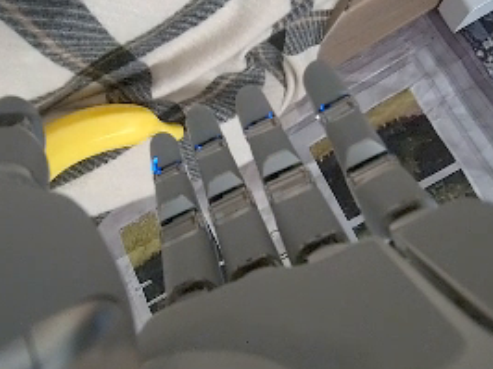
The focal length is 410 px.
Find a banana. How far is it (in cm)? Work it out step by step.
Location: (102, 128)
Edges: (102, 107), (115, 149)
Apparent size = √((115 − 102)² + (149 − 107)²) = 44 px
Real size ≈ 3.4 cm
Distance = focal length × real size ÷ apparent size = 410 × 3.4 ÷ 44 = 31.7 cm
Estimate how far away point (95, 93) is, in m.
0.343
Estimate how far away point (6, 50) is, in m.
0.248
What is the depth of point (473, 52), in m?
0.598
